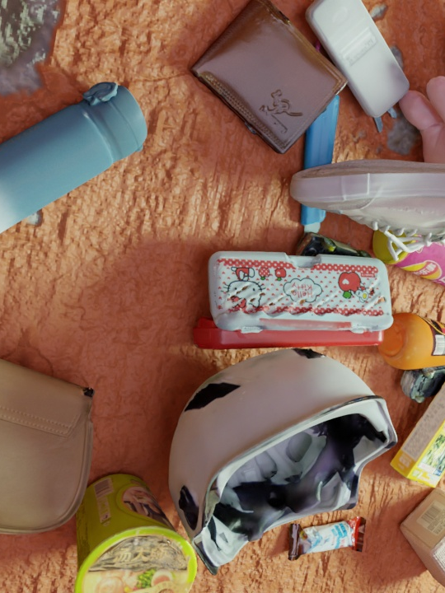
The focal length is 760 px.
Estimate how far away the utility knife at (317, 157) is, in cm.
79.5
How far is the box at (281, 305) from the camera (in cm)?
78.7
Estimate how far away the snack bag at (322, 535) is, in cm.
92.9
